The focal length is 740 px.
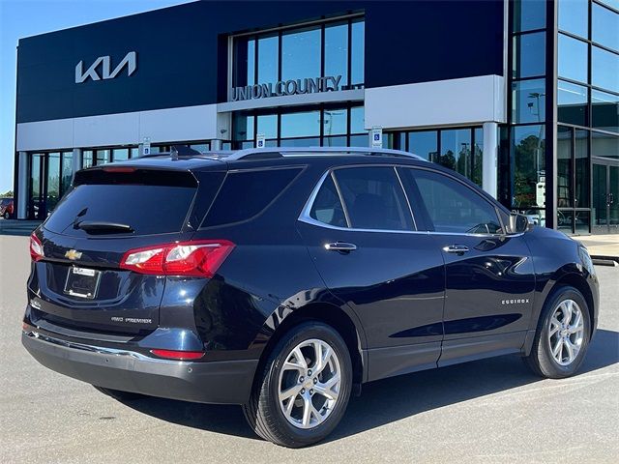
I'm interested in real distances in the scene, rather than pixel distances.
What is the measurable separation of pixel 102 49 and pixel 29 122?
639cm

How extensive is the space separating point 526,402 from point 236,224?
8.84 ft

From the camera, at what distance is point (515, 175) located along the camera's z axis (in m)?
22.9

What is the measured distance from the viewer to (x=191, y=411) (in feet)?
16.9

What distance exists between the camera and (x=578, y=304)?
6344 millimetres

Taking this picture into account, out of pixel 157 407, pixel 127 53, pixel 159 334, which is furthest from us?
pixel 127 53

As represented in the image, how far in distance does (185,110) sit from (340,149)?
86.8 feet

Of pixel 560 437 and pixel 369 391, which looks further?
pixel 369 391

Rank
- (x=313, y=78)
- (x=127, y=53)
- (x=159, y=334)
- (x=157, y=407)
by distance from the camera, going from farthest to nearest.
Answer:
(x=127, y=53) → (x=313, y=78) → (x=157, y=407) → (x=159, y=334)

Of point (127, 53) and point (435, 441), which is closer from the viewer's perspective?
point (435, 441)

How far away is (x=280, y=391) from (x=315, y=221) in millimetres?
1057

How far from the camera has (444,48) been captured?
76.5 feet

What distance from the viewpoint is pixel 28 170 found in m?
37.8

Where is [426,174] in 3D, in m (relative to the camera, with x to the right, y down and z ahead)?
(0.87, -0.43, 5.52)

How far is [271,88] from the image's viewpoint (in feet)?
94.5

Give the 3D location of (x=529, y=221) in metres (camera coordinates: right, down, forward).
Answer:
(1.79, -0.08, 6.03)

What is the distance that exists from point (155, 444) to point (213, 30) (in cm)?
2707

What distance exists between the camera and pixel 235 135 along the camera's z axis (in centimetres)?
3019

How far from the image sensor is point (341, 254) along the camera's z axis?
461cm

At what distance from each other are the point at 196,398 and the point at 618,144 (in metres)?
25.3

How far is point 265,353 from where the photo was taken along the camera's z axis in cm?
426

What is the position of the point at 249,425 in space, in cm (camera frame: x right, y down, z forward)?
(-39, 126, 484)

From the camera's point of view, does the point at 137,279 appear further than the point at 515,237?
No
